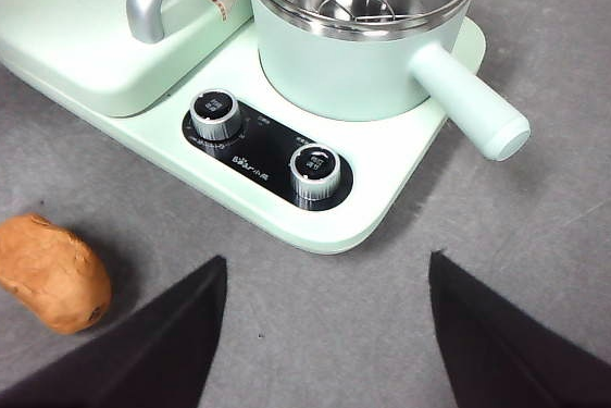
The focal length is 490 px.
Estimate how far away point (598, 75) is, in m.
0.469
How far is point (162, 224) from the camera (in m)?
0.371
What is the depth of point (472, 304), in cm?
9.4
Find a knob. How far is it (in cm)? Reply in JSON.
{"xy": [215, 113], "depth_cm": 33.8}
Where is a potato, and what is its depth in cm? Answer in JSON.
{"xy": [41, 263], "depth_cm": 30.4}
